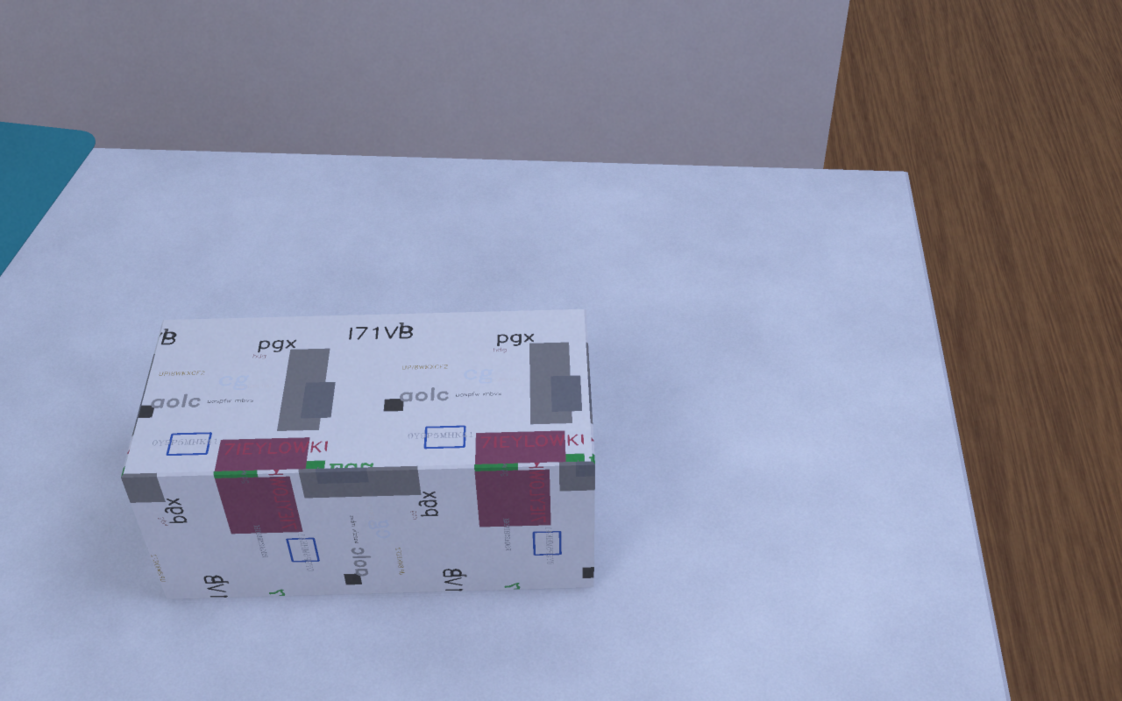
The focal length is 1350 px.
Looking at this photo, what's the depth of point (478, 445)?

414 mm or so.

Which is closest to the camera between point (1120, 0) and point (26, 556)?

Point (26, 556) is the nearer one.

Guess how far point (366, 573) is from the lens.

It's about 445 mm away.

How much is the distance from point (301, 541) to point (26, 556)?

I get 108 mm.

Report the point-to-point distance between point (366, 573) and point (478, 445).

Around 67 mm.

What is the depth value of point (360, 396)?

429 mm or so.

